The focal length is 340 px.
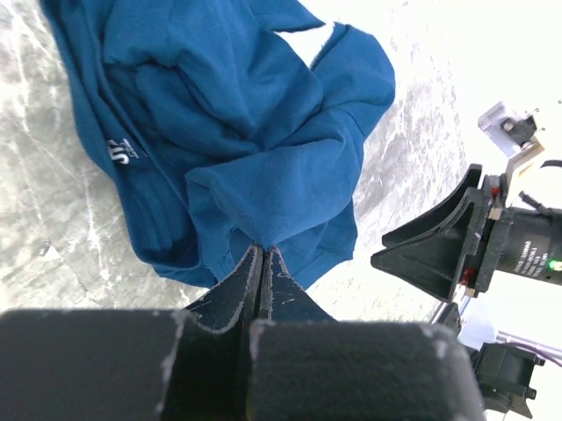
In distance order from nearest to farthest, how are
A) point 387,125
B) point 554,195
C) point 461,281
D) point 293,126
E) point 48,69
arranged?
point 48,69
point 293,126
point 461,281
point 387,125
point 554,195

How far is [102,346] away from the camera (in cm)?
3.2

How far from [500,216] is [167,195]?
0.248 m

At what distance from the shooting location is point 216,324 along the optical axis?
0.068 meters

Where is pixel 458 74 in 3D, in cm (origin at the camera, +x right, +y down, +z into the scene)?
(30.3, -23.3, 57.6)

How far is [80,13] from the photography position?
0.196m

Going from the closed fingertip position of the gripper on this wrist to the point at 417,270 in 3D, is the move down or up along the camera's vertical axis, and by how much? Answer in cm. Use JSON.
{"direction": "down", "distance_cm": 3.5}

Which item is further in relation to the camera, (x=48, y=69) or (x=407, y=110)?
(x=407, y=110)

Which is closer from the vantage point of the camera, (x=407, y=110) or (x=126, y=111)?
(x=126, y=111)

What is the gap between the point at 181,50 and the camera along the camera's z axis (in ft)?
0.661

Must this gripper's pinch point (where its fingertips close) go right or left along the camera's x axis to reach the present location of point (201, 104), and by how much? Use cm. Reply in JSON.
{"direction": "left", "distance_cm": 4.5}

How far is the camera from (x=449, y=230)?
278mm

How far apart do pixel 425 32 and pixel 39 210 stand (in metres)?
0.528

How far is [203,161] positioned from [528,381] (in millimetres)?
513

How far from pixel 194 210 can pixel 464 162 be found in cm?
55.3

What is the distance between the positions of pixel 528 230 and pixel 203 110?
0.853ft

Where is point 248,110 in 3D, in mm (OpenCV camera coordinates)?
(-22, -74, 246)

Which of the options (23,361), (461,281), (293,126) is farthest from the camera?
(461,281)

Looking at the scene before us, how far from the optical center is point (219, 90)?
216 millimetres

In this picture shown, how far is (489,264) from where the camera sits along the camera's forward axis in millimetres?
272

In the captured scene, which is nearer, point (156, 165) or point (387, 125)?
point (156, 165)

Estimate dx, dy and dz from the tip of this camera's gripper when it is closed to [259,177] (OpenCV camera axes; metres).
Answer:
(-0.007, -0.041, 0.078)

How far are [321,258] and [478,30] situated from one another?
1.505 ft

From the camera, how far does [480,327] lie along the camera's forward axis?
747mm

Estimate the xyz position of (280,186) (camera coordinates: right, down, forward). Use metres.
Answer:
(0.001, -0.017, 0.225)

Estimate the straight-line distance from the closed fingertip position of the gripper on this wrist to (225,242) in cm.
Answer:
11.2

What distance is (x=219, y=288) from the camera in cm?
9.6
